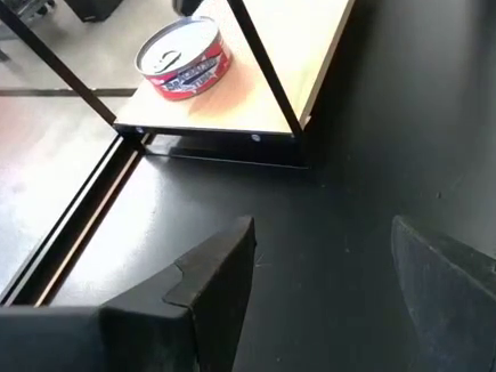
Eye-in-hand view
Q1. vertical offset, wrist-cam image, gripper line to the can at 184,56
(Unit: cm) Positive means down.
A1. -3.9

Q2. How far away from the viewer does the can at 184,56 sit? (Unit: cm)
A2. 32.6

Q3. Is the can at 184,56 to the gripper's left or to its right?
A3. left

